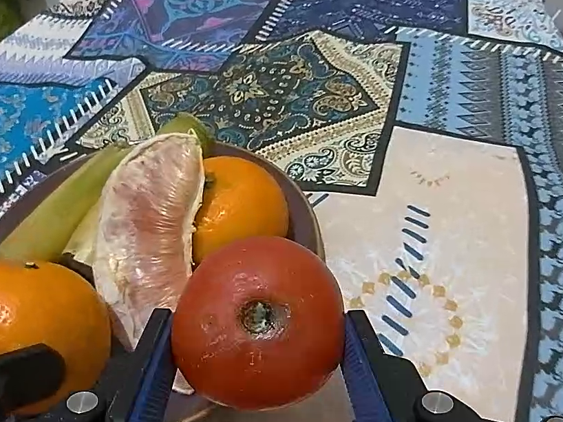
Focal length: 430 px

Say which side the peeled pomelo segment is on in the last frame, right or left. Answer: left
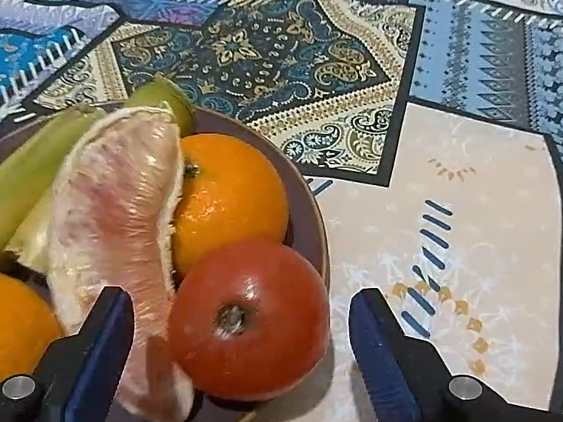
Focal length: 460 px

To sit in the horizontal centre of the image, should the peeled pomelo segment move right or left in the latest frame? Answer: right
